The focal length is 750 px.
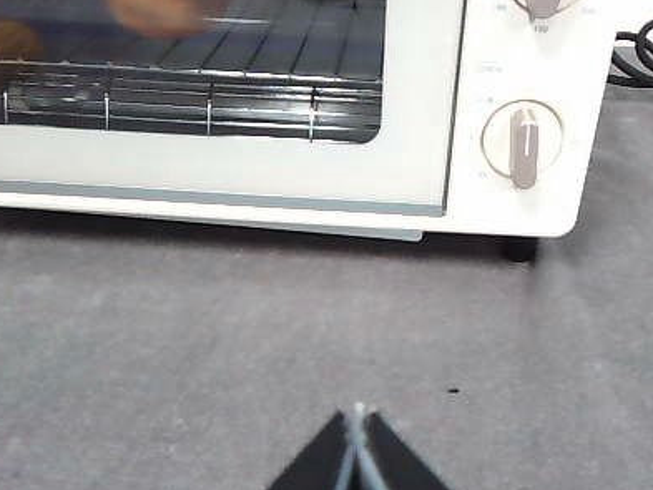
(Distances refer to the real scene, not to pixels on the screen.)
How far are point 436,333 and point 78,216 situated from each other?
0.707 feet

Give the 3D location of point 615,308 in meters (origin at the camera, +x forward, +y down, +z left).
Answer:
(0.364, 0.031, -0.143)

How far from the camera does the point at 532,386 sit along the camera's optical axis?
314 millimetres

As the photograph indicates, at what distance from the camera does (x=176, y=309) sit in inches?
14.09

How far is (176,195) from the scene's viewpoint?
1.244 feet

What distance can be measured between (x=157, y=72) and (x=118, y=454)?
173mm

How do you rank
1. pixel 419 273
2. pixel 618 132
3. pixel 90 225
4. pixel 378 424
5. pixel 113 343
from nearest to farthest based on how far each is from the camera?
pixel 378 424, pixel 113 343, pixel 419 273, pixel 90 225, pixel 618 132

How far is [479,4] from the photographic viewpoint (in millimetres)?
315

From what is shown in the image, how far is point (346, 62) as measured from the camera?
0.340 meters

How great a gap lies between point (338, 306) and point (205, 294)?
0.065m

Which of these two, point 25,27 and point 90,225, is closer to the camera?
point 25,27

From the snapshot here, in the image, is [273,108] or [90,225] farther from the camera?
[90,225]

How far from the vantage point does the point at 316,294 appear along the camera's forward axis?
1.216 ft

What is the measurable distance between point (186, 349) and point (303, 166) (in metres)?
0.104

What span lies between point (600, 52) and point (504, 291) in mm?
122

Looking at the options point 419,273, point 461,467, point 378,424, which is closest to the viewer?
point 378,424

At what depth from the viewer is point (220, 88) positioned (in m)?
0.354

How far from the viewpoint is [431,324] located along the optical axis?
0.351m

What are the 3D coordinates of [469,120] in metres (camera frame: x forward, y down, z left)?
(0.342, -0.057, -0.065)

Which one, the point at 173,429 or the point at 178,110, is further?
the point at 178,110

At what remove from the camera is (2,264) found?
38.8 cm

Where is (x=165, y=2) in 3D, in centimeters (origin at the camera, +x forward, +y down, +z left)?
(33.5, -10.5, 6.9)

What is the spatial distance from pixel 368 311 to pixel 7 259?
0.187 meters
